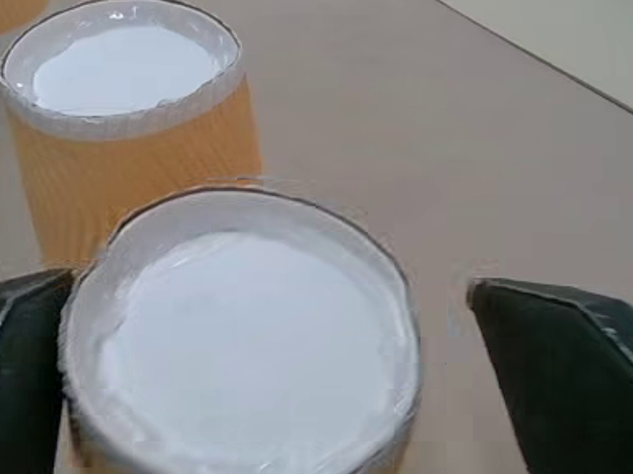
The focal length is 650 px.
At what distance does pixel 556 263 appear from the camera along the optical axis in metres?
0.21

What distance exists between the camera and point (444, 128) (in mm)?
261

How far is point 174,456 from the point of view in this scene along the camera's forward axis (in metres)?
0.08

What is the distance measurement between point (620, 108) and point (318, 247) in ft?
0.69

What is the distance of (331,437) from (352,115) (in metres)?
0.20

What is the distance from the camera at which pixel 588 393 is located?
0.08 m

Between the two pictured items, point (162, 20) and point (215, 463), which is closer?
point (215, 463)

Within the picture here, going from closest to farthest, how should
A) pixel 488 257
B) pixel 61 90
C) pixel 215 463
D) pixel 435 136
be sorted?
pixel 215 463 < pixel 61 90 < pixel 488 257 < pixel 435 136

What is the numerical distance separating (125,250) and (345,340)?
35mm

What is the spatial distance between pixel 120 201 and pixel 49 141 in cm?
2.1

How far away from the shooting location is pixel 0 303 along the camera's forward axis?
7.6 cm

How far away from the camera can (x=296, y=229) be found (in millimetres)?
107

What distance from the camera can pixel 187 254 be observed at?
9.5 cm

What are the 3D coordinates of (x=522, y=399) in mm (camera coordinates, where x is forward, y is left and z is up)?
(93, -28, -22)

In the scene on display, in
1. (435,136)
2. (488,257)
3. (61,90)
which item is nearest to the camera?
(61,90)

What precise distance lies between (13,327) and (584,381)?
6.7 centimetres

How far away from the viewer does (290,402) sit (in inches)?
3.35

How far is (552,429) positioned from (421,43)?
0.827ft

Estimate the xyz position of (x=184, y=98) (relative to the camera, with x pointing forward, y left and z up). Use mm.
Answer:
(144, 30, 31)

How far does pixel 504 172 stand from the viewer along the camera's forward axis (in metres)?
0.24

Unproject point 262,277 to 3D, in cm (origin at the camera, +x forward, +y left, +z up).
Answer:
(9.6, 0.8, -0.6)

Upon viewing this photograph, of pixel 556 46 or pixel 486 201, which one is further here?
pixel 556 46

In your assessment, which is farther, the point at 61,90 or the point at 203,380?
the point at 61,90
